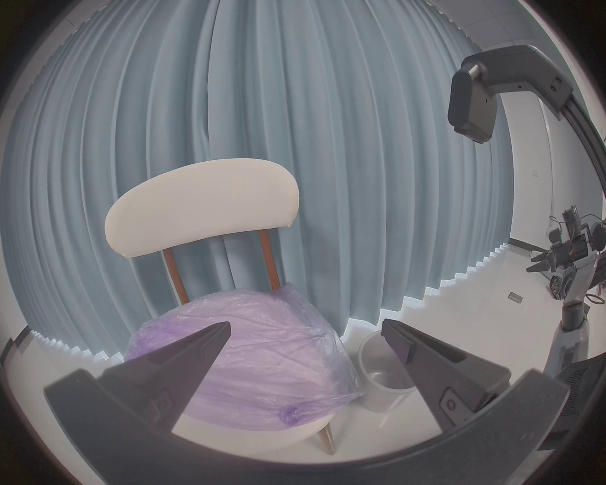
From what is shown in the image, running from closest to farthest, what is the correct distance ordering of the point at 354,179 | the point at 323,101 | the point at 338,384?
the point at 338,384 < the point at 323,101 < the point at 354,179

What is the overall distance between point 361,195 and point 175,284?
710 millimetres

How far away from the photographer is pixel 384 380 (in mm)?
457

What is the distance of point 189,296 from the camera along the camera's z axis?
19.42 inches

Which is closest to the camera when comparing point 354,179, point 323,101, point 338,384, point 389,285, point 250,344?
point 338,384

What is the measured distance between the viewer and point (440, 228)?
30.05 inches

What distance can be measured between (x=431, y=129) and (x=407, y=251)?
0.614 meters

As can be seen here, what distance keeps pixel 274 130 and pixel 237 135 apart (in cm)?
12.5

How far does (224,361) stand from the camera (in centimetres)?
21.1

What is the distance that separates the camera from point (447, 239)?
2.526 ft

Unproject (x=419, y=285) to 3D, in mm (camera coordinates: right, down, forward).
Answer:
(673, 243, 808)

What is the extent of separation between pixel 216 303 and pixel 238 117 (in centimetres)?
56.4

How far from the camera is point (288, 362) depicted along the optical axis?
209 millimetres

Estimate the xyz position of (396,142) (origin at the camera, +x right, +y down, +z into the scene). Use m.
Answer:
(0.397, -0.425, 0.566)

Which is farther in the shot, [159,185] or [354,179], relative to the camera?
[354,179]

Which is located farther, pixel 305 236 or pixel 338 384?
pixel 305 236

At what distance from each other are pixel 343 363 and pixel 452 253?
3.731 ft

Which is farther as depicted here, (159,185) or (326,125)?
(326,125)

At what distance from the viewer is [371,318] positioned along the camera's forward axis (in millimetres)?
721

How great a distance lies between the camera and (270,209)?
366 millimetres

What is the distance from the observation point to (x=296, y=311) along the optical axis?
317mm

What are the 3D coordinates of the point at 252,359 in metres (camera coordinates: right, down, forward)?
(-0.076, 0.178, 0.213)

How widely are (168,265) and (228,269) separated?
184 mm
